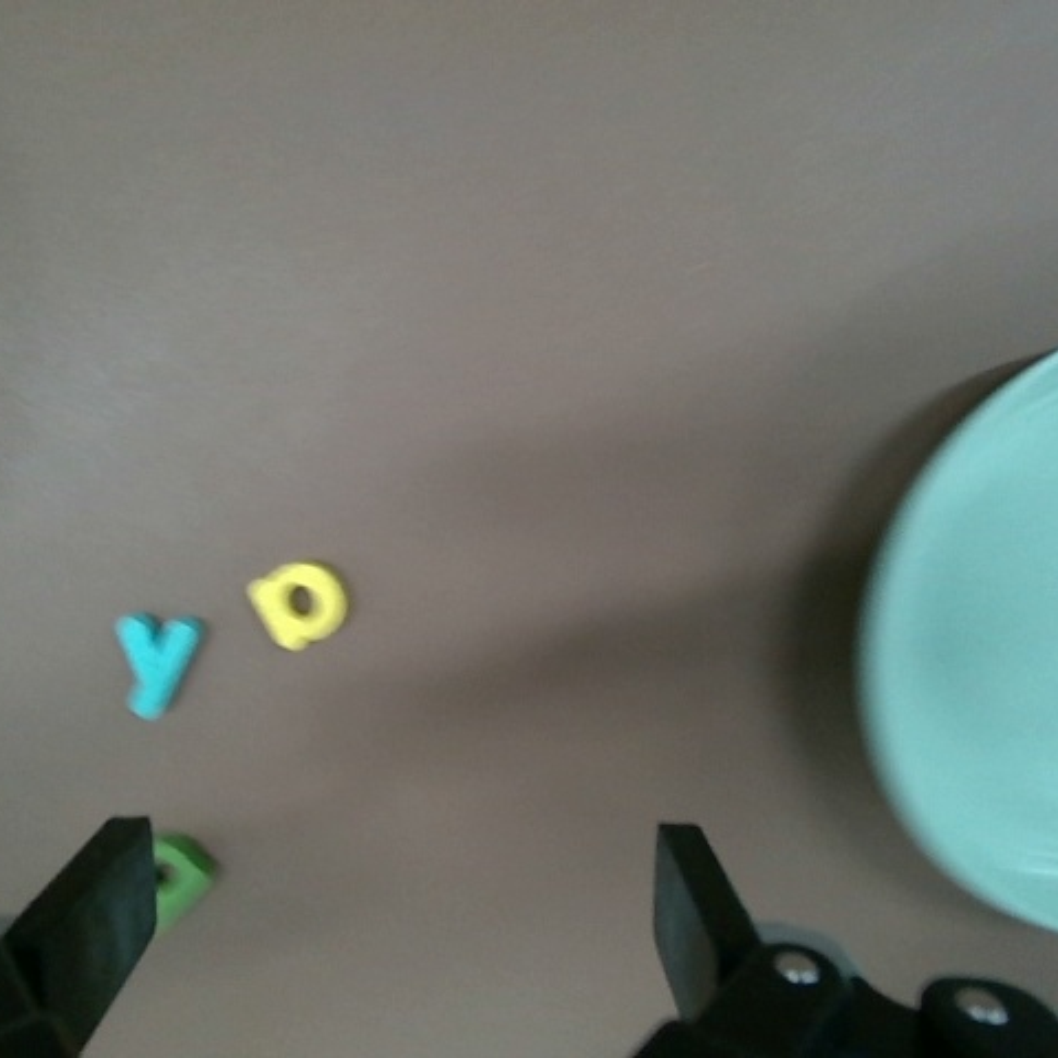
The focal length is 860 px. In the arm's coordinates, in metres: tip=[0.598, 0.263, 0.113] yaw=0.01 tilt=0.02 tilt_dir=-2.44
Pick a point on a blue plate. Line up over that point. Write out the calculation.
Blue plate: pixel (1015, 638)
Going straight down, the gripper lands at: (438, 667)
Error right in the picture ≈ 0.185 m
Error up in the picture ≈ 0.010 m
Picture right, in the arm's axes = (cos(yaw), sin(yaw)) = (cos(0.01), sin(0.01)) = (1.000, 0.010)
Picture up, in the arm's axes = (-sin(yaw), cos(yaw)) = (-0.010, 1.000)
Move = error right × picture right + error up × picture up = 0.185 × (1.000, 0.010) + 0.010 × (-0.010, 1.000) = (0.185, 0.012) m
Target = tip + move = (0.598, 0.263) + (0.185, 0.012) = (0.783, 0.275) m
Length of the move = √(0.185² + 0.012²) = 0.185 m
Already lined up (within 0.02 m)? 0.185 ≥ 0.02, so no
